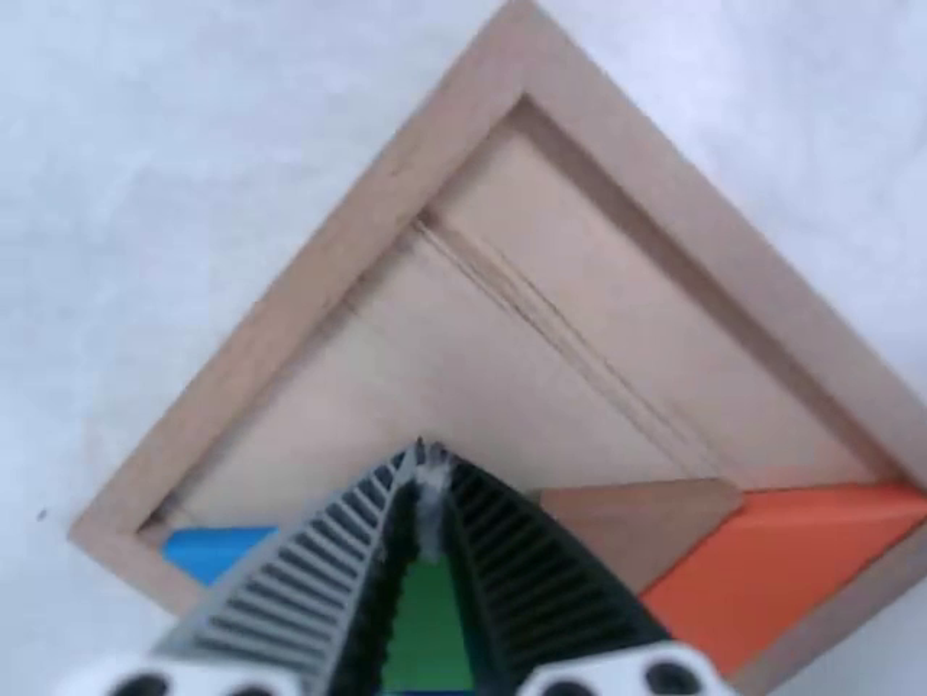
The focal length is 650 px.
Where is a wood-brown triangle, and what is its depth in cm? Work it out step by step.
Position in the image: (636, 521)
Edge pixels: (637, 483), (644, 588)
Apparent size = sqrt((644 - 637)^2 + (588 - 483)^2) = 105 px
Real size ≈ 2.1 cm
Distance from the camera = focal length * real size / apparent size = 650 * 2.1 / 105 = 13.0 cm
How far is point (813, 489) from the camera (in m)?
0.124
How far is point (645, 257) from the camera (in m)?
0.111
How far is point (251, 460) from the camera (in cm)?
12.6
